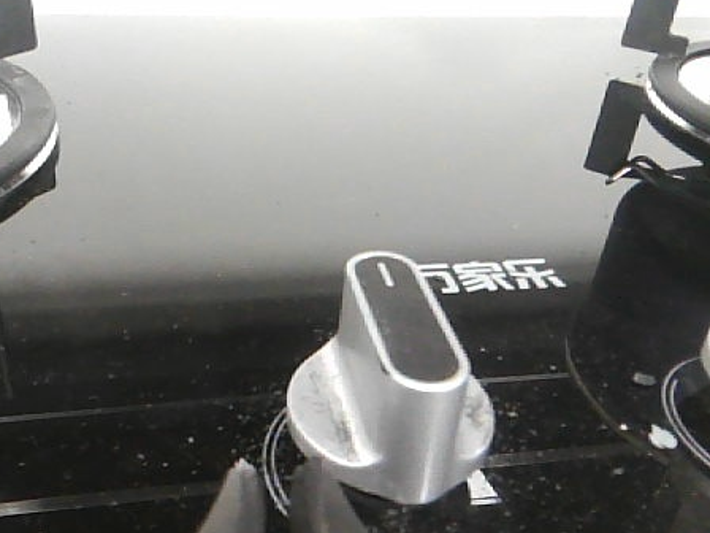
From this photo, how wide is the silver control knob @ (385, 405)?
=> 37 millimetres
In this picture, how far from the camera is the silver control knob @ (385, 405)?
=> 138 millimetres
